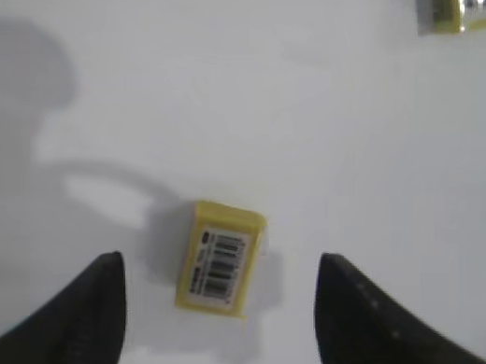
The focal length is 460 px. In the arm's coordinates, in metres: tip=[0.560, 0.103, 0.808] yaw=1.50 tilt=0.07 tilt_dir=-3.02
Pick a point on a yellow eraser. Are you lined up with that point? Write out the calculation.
Yellow eraser: pixel (219, 258)
Spot straight below the gripper: (219, 259)
Offset right in the image ≈ -0.001 m
Offset up in the image ≈ 0.000 m
Image right, in the arm's axes = (cos(yaw), sin(yaw)) = (cos(1.50), sin(1.50)) = (0.071, 0.997)
Image up, in the arm's axes = (-sin(yaw), cos(yaw)) = (-0.997, 0.071)
Move = offset right × image right + offset up × image up = -0.001 × (0.071, 0.997) + 0.000 × (-0.997, 0.071) = (0.000, -0.001) m
New position = tip + move = (0.560, 0.103) + (0.000, -0.001) = (0.560, 0.102) m
Length of the move = √(0.000² + (-0.001)²) = 0.001 m
Lined up (within 0.02 m)? 0.001 < 0.02, so yes
